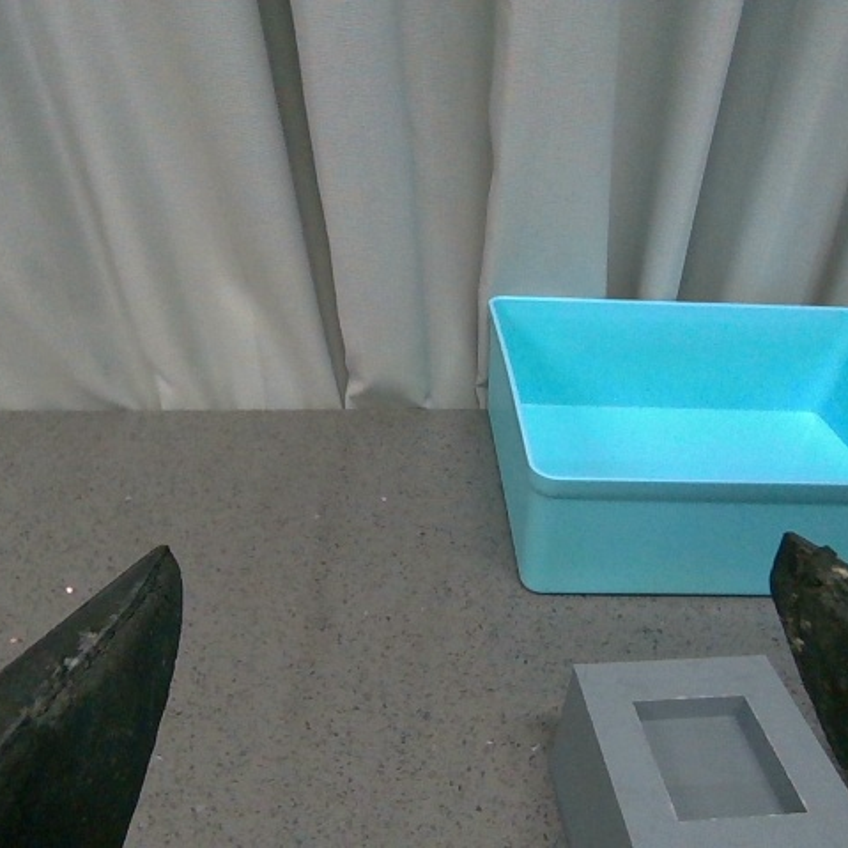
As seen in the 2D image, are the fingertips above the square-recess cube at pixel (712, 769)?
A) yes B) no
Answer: A)
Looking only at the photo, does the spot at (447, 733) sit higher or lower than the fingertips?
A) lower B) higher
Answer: A)
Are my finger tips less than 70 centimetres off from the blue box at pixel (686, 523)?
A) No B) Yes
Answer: B)
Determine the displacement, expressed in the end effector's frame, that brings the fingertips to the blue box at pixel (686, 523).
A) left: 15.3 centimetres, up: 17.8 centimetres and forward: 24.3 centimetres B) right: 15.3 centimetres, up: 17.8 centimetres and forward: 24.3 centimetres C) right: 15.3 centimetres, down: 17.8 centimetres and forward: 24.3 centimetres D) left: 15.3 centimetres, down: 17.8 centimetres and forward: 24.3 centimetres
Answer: C)
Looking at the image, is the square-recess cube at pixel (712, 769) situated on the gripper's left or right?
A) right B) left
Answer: A)
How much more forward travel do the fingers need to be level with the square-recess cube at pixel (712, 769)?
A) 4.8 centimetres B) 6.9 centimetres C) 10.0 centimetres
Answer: C)
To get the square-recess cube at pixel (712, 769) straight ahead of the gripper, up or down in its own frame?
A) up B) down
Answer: B)
